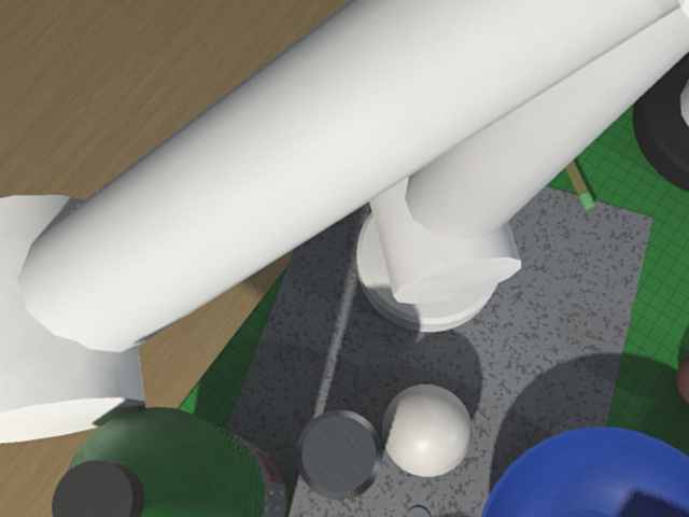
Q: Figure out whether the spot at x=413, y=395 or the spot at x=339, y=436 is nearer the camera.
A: The spot at x=339, y=436
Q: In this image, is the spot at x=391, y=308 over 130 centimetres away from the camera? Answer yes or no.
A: No
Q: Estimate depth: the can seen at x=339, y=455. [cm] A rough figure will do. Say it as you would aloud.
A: Forty-five centimetres
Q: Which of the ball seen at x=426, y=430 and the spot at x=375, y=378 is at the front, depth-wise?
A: The ball seen at x=426, y=430
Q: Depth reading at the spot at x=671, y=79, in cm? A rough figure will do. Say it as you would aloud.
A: Sixty-three centimetres
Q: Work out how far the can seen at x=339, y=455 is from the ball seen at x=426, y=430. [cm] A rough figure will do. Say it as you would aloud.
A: Nine centimetres
